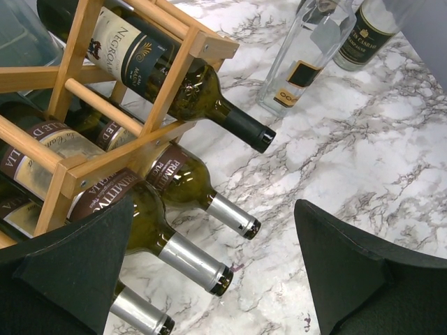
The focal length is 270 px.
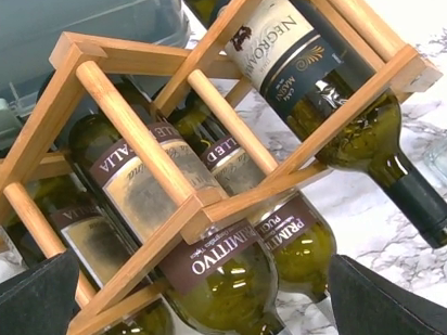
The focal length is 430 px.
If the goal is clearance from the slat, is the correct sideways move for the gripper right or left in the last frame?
Right
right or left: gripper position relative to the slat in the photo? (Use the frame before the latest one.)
Right
